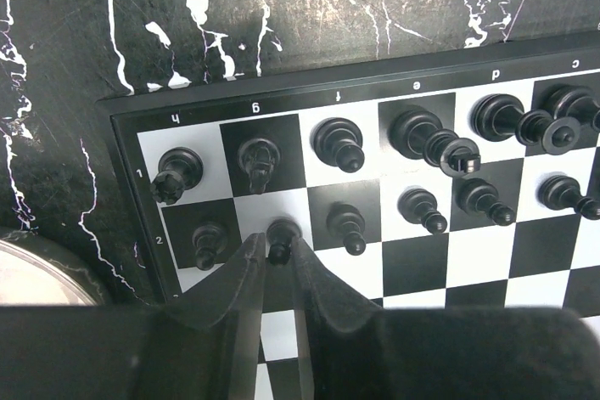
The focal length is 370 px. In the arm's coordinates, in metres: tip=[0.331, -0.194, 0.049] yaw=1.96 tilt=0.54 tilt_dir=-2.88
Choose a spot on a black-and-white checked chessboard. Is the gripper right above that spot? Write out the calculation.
Black-and-white checked chessboard: at (559, 260)
Spot straight below the gripper: (274, 230)
Gap right in the picture ≈ 0.141 m
Gap up in the picture ≈ -0.021 m
Picture right, in the arm's axes = (cos(yaw), sin(yaw)) = (cos(1.96), sin(1.96)) = (-0.379, 0.925)
Picture up, in the arm's axes = (-sin(yaw), cos(yaw)) = (-0.925, -0.379)
Move = gap right * picture right + gap up * picture up = 0.141 * (-0.379, 0.925) + (-0.021) * (-0.925, -0.379) = (-0.034, 0.138) m
New position = tip + move = (0.331, -0.194) + (-0.034, 0.138) = (0.297, -0.056) m
Length of the move = sqrt((-0.034)^2 + 0.138^2) = 0.142 m
Lined up (within 0.02 m)? 0.142 >= 0.02, so no
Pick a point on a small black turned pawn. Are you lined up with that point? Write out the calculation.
Small black turned pawn: at (559, 191)
Spot straight below the gripper: (274, 230)
Gap right in the picture ≈ 0.124 m
Gap up in the picture ≈ 0.018 m
Picture right, in the arm's axes = (cos(yaw), sin(yaw)) = (cos(1.96), sin(1.96)) = (-0.379, 0.925)
Picture up, in the arm's axes = (-sin(yaw), cos(yaw)) = (-0.925, -0.379)
Move = gap right * picture right + gap up * picture up = 0.124 * (-0.379, 0.925) + 0.018 * (-0.925, -0.379) = (-0.064, 0.108) m
New position = tip + move = (0.331, -0.194) + (-0.064, 0.108) = (0.267, -0.086) m
Length of the move = sqrt((-0.064)^2 + 0.108^2) = 0.126 m
Lined up (within 0.02 m)? 0.126 >= 0.02, so no
